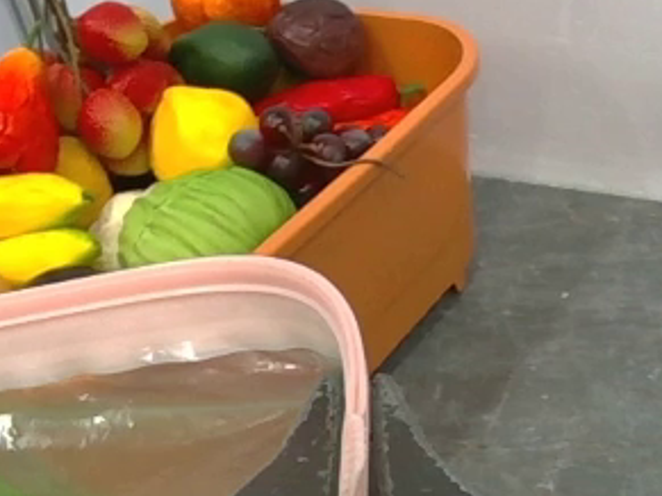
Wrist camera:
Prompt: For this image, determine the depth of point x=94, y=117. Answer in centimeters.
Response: Estimated at 57.1 centimeters.

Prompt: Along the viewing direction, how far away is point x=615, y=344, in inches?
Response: It's 23.9 inches away.

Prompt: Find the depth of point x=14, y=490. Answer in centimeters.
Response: Somewhere near 17.7 centimeters.

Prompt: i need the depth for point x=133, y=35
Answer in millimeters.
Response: Point x=133, y=35 sits about 580 millimeters away.

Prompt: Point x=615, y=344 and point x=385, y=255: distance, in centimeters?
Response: Roughly 16.5 centimeters.

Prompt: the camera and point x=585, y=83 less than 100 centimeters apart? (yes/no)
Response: Yes.

